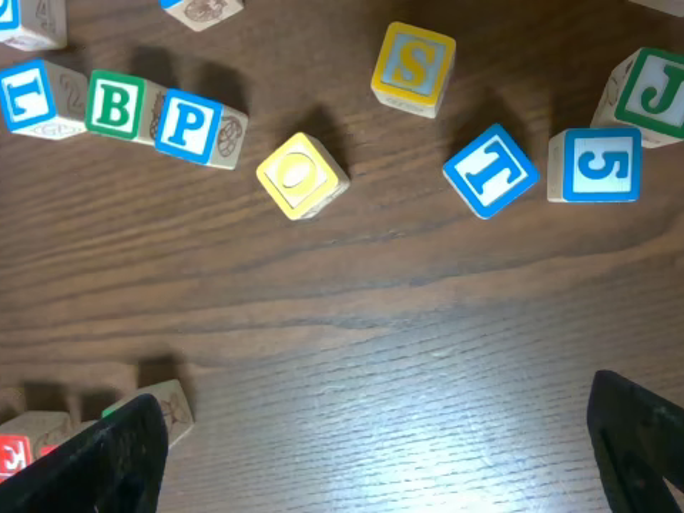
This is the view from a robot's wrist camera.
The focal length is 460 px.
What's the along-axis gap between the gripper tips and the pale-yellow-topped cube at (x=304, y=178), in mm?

134 millimeters

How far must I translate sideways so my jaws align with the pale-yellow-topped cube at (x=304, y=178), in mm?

left 27 millimeters

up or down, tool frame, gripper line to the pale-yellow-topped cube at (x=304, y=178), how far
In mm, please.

up 15 millimeters

